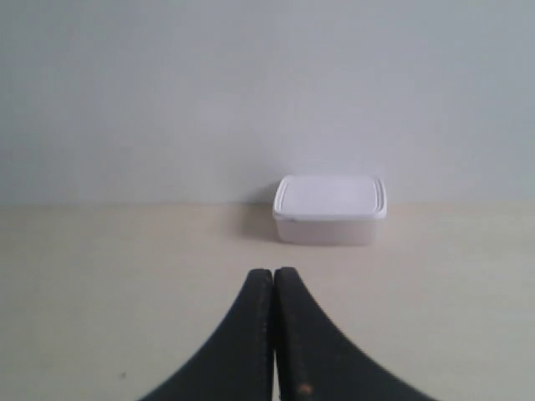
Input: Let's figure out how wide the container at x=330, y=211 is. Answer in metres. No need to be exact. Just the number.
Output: 0.19
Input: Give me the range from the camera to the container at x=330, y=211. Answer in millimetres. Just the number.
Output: 677
